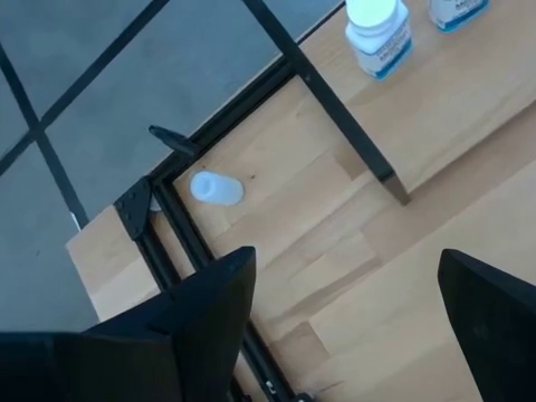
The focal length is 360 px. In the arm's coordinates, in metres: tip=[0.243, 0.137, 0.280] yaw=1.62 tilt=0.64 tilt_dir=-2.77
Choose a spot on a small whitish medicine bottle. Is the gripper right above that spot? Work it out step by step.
Small whitish medicine bottle: at (377, 32)
Where the gripper would land: (390, 290)
Gap right in the picture ≈ 0.008 m, ignoring height (the point only appears left of the landing spot because of the viewpoint)
Gap up in the picture ≈ 0.195 m
Picture right, in the arm's axes = (cos(yaw), sin(yaw)) = (cos(1.62), sin(1.62)) = (-0.049, 0.999)
Picture up, in the arm's axes = (-sin(yaw), cos(yaw)) = (-0.999, -0.049)
Move = gap right * picture right + gap up * picture up = 0.008 * (-0.049, 0.999) + 0.195 * (-0.999, -0.049) = (-0.195, -0.002) m
New position = tip + move = (0.243, 0.137) + (-0.195, -0.002) = (0.048, 0.135) m
Length of the move = sqrt((-0.195)^2 + (-0.002)^2) = 0.195 m
Lined up (within 0.02 m)? 0.195 >= 0.02, so no
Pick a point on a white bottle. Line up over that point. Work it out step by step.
White bottle: at (217, 189)
Where the gripper would land: (390, 290)
Gap right in the picture ≈ -0.178 m
Gap up in the picture ≈ 0.107 m
Picture right, in the arm's axes = (cos(yaw), sin(yaw)) = (cos(1.62), sin(1.62)) = (-0.049, 0.999)
Picture up, in the arm's axes = (-sin(yaw), cos(yaw)) = (-0.999, -0.049)
Move = gap right * picture right + gap up * picture up = -0.178 * (-0.049, 0.999) + 0.107 * (-0.999, -0.049) = (-0.098, -0.183) m
New position = tip + move = (0.243, 0.137) + (-0.098, -0.183) = (0.145, -0.046) m
Length of the move = sqrt((-0.098)^2 + (-0.183)^2) = 0.208 m
Lined up before the move (within 0.02 m)? 0.208 >= 0.02, so no
